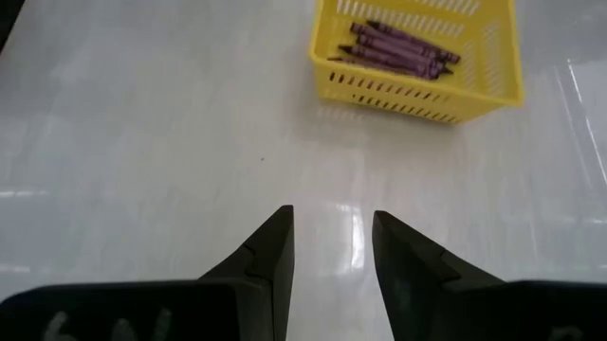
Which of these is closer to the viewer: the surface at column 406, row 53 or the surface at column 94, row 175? surface at column 94, row 175
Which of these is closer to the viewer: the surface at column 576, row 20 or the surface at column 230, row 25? surface at column 230, row 25
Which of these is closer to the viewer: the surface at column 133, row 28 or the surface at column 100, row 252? surface at column 100, row 252
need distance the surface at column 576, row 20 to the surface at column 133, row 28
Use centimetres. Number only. 44.9
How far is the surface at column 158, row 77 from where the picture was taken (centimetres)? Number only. 24.6
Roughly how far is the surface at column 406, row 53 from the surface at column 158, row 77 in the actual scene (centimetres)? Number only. 20.9
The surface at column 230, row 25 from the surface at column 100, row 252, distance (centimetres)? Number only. 20.9
